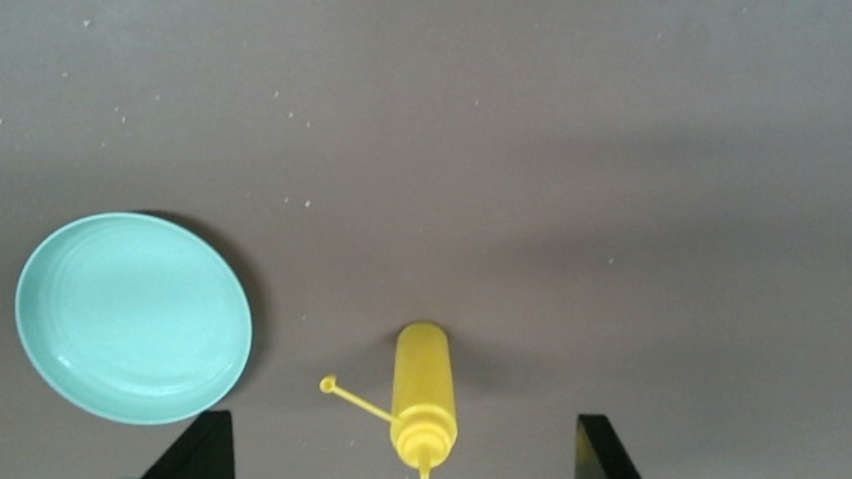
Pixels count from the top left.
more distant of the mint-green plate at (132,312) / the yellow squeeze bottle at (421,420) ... The mint-green plate.
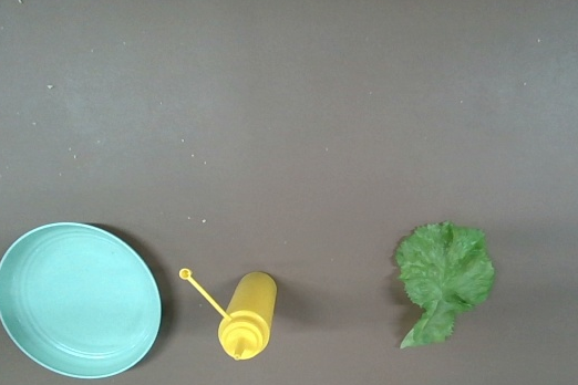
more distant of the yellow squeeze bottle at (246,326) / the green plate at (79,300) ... The green plate.
